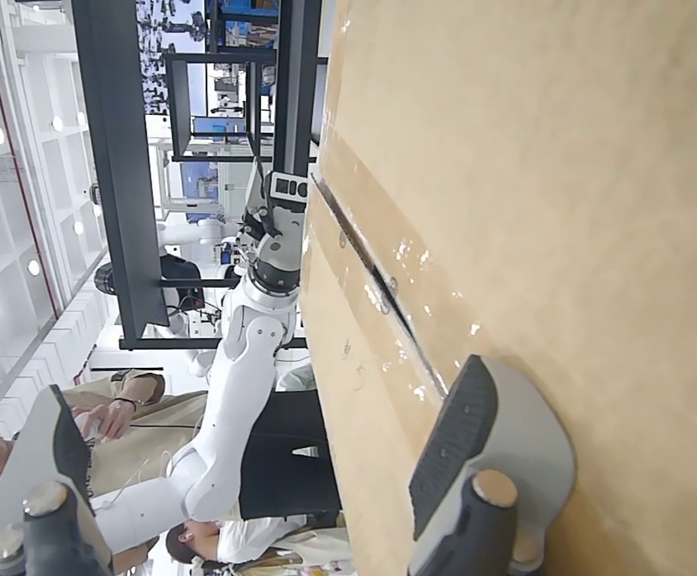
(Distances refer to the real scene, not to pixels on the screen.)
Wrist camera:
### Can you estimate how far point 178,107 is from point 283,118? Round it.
29 inches

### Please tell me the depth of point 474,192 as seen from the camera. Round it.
5 inches

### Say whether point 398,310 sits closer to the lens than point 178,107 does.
yes

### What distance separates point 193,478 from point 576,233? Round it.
25 inches

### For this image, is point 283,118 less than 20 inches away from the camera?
no

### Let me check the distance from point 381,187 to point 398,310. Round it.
2 inches

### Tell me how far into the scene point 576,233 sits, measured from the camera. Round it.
3 inches

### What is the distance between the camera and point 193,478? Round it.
22 inches

